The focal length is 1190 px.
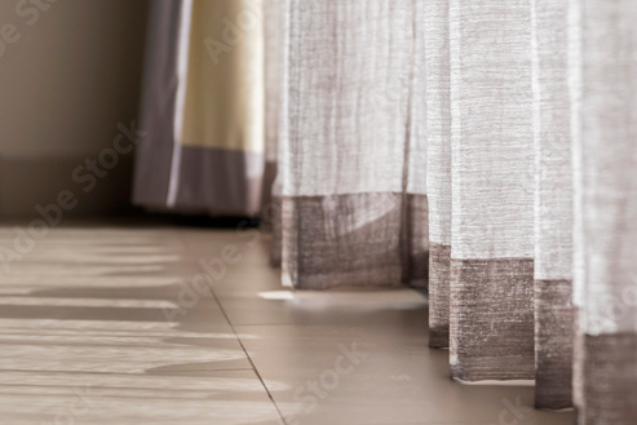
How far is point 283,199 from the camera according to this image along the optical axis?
6.33 ft

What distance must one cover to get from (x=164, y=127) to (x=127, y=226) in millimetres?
275

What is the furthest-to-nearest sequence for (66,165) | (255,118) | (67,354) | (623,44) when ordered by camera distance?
(66,165)
(255,118)
(67,354)
(623,44)

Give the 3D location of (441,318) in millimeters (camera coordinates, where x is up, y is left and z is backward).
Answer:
(-129, -149, -1437)

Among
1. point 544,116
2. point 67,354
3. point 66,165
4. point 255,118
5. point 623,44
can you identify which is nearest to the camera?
point 623,44

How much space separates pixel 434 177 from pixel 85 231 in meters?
1.75

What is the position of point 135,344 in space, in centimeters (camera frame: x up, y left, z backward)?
(-17, 23, -152)

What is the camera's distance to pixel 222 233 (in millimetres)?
2934

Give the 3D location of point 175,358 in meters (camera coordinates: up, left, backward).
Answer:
(-0.18, 0.17, -1.43)

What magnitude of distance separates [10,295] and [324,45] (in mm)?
646

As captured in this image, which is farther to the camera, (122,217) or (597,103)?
(122,217)

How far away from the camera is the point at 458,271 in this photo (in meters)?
1.23

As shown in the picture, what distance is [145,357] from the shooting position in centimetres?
144

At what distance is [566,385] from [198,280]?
109 centimetres

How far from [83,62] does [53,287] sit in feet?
4.94

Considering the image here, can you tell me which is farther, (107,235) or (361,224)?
(107,235)

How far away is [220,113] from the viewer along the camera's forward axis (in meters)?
2.94

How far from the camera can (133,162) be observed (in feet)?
11.3

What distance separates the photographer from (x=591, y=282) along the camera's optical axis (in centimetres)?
88

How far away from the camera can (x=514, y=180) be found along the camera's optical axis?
1.24m

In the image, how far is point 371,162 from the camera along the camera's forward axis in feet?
5.97

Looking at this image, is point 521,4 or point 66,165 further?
point 66,165

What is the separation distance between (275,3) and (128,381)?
154cm
